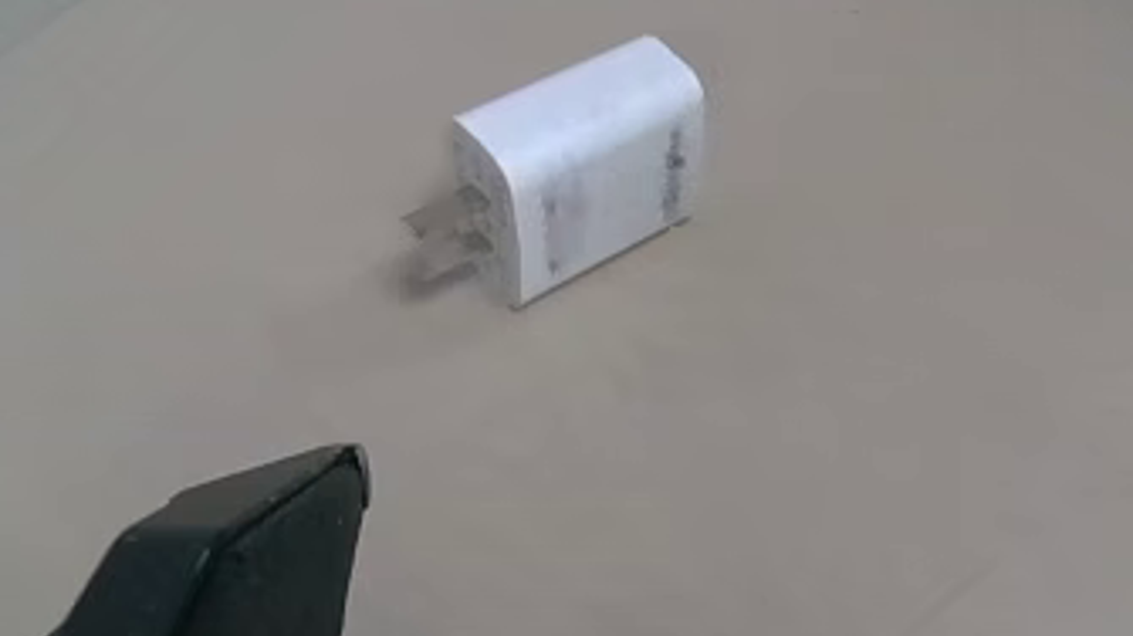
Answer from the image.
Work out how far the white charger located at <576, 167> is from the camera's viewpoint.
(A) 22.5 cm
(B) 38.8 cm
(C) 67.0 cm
A
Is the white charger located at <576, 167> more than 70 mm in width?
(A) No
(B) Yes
A
